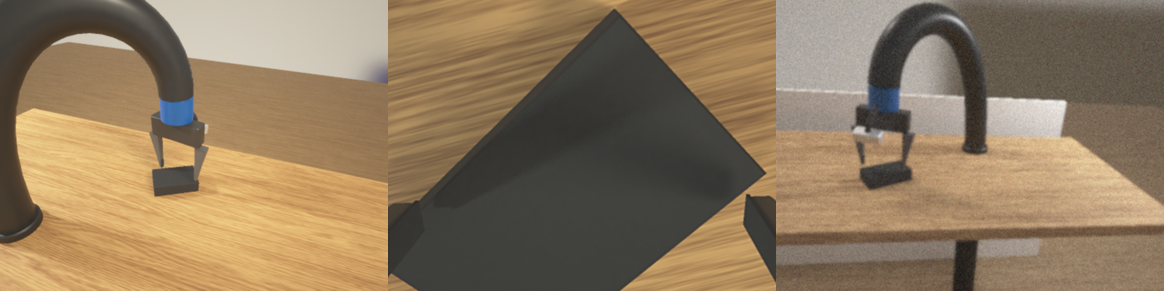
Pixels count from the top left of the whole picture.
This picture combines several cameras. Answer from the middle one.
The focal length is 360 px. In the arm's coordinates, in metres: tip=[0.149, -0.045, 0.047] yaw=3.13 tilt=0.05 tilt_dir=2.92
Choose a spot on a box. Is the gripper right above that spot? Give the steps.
Box: pixel (580, 180)
Where the gripper would land: (584, 198)
Gap right in the image ≈ 0.000 m
Gap up in the image ≈ 0.006 m
Image right, in the arm's axes = (cos(yaw), sin(yaw)) = (cos(3.13), sin(3.13)) = (-1.000, 0.012)
Image up, in the arm's axes = (-sin(yaw), cos(yaw)) = (-0.012, -1.000)
Move = gap right × image right + gap up × image up = 0.000 × (-1.000, 0.012) + 0.006 × (-0.012, -1.000) = (0.000, -0.006) m
Target = tip + move = (0.149, -0.045) + (0.000, -0.006) = (0.149, -0.051) m
Distance to move = √(0.000² + (-0.006)²) = 0.006 m
Lined up (within 0.02 m)? 0.006 < 0.02, so yes
